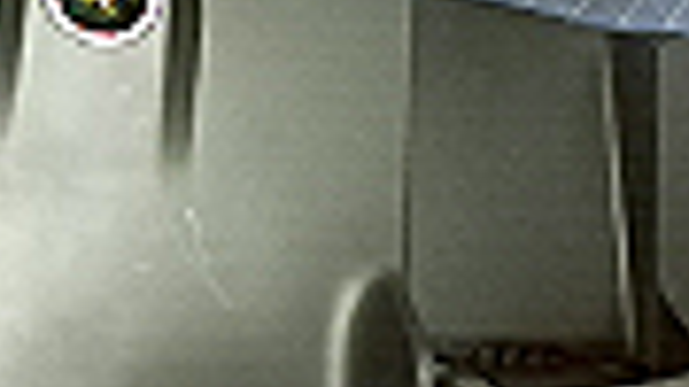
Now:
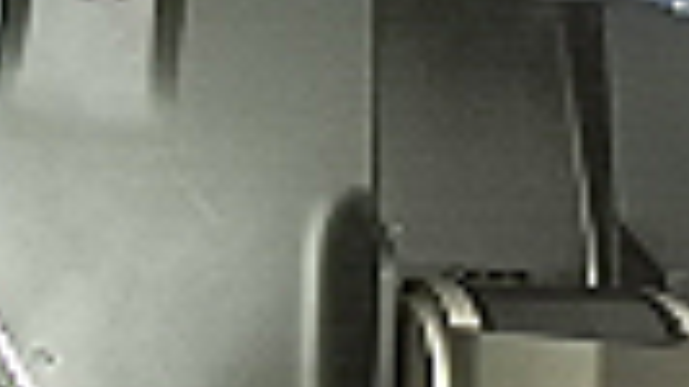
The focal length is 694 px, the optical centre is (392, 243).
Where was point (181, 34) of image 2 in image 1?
[196, 85]
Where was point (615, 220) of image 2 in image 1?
[654, 289]
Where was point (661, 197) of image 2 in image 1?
out of view
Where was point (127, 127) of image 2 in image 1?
[132, 201]
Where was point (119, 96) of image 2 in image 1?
[123, 165]
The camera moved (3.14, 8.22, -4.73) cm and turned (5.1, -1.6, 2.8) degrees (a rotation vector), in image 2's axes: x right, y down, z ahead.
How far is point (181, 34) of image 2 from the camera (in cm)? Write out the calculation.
Match in image 1: (196, 85)
Lens distortion: small
Corrected for the turn = (196, 85) rotated by (-5.1, 1.6, -2.8) degrees = (214, 159)
Parallax in y = 159 − 34 = 125 px
Pixels from centre = 159 − 243 = -84 px
Depth = (focal length × move down − pixels from centre × move ahead) / parallax = (694 × 8.22 − (-84) × (-4.73)) / 125 = (5704.68 − 397.32) / 125 = 5307.36 / 125 = 42.5 cm
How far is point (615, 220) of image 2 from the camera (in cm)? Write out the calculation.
Match in image 1: (654, 289)
Lens distortion: small
Corrected for the turn = (654, 289) rotated by (-5.1, 1.6, -2.8) degrees = (682, 339)
Parallax in y = 339 − 220 = 119 px
Pixels from centre = 339 − 243 = 96 px
Depth = (focal length × move down − pixels from centre × move ahead) / parallax = (694 × 8.22 − 96 × (-4.73)) / 119 = (5704.68 − (-454.08)) / 119 = 6158.76 / 119 = 51.8 cm
